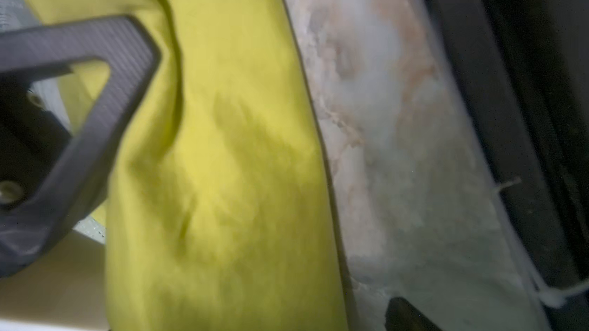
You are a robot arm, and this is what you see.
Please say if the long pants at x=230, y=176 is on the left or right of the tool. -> It's left for the long pants at x=230, y=176.
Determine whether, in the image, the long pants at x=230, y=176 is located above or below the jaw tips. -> The long pants at x=230, y=176 appears above the jaw tips in the image.
